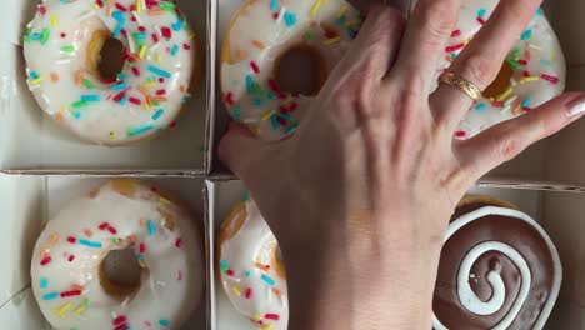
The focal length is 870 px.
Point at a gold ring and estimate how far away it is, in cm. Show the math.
Location: (461, 85)
Edges: (441, 74), (483, 96)
Span in the image = √((483 - 441)² + (96 - 74)²) = 47 px
Real span ≈ 1.9 cm
Depth = focal length · real span / span in the image = 870 · 1.9 / 47 = 35.2 cm
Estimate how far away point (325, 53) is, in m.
0.413
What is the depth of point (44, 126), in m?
0.454
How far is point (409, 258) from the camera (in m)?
0.331
